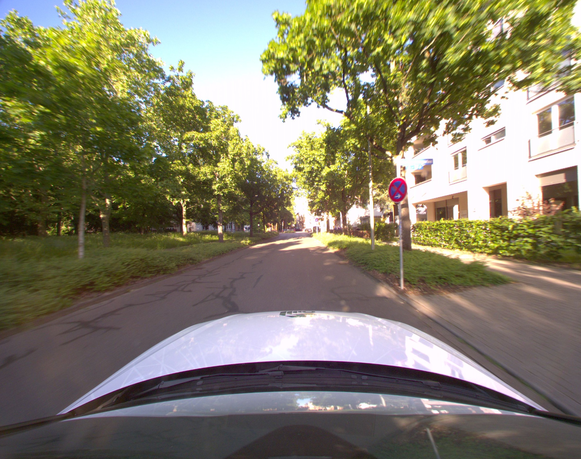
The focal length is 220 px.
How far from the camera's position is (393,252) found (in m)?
7.60

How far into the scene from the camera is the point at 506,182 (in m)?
12.7

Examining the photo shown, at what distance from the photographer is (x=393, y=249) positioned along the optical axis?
27.6 feet

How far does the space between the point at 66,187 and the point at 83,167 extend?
841 millimetres

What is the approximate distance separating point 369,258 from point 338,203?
34.1ft

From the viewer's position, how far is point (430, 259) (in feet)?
20.5

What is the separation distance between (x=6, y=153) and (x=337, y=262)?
1027 cm

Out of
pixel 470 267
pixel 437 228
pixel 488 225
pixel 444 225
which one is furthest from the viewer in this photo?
pixel 437 228

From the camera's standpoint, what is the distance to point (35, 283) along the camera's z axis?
4.99 m

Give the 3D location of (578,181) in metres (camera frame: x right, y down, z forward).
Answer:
(11.81, -1.91, 9.03)

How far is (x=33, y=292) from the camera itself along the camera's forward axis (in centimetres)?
490

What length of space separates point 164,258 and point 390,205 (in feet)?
90.3

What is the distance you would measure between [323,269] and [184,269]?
5716 millimetres

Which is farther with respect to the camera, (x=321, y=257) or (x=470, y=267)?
(x=321, y=257)

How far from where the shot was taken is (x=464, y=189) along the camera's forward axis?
15.4 metres

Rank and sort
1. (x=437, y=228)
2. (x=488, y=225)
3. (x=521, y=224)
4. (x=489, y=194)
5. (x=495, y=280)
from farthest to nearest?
(x=489, y=194) > (x=437, y=228) > (x=488, y=225) > (x=521, y=224) > (x=495, y=280)

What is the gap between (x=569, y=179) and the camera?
9.49m

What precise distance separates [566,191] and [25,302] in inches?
822

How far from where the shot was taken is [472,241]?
9635 mm

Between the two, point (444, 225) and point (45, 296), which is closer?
point (45, 296)

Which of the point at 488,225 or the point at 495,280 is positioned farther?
the point at 488,225

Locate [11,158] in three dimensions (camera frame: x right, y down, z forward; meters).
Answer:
(-6.32, -1.54, 4.85)

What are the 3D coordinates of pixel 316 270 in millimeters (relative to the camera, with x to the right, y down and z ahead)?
(815, 1517, 7923)
